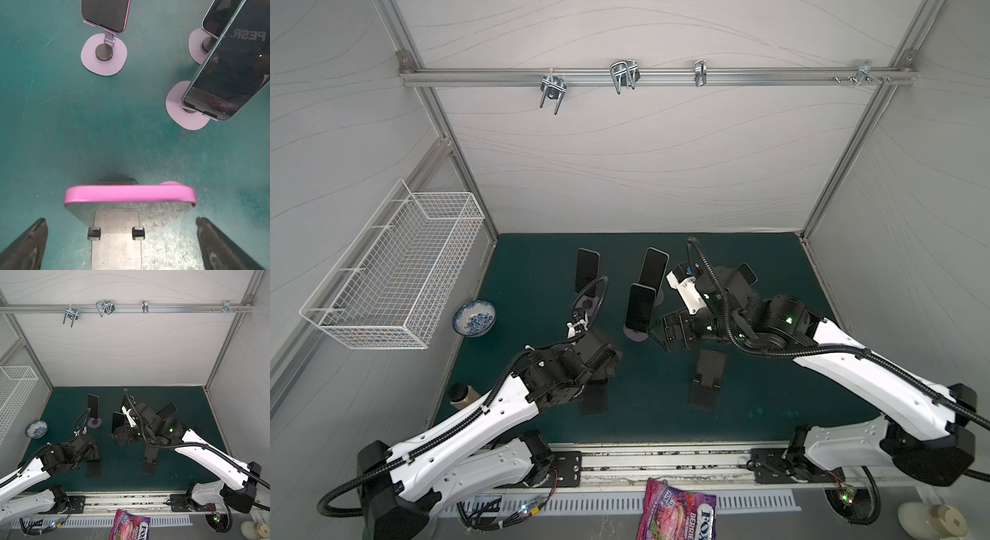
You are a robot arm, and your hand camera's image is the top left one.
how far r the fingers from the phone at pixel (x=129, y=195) Around 1.2 inches.
